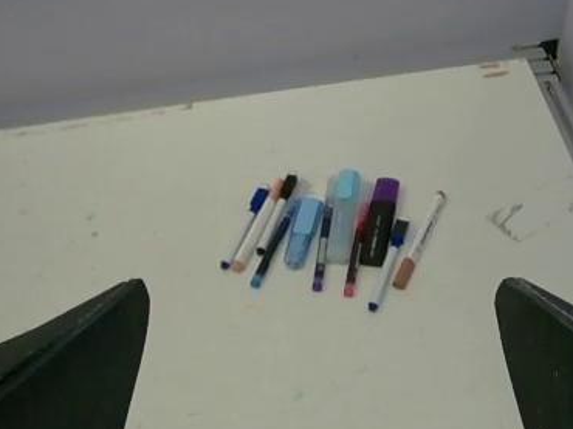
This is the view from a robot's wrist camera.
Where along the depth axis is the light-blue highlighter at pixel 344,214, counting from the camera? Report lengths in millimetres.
632

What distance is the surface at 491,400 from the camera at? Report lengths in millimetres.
496

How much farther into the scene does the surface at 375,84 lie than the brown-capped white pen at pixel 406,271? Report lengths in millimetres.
191

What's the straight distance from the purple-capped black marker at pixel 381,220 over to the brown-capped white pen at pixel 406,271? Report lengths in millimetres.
63

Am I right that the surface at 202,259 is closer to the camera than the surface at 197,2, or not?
yes

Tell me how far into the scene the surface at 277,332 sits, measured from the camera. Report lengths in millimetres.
572

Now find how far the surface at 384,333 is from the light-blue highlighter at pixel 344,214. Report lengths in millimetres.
137

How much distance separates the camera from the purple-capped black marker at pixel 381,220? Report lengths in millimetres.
617

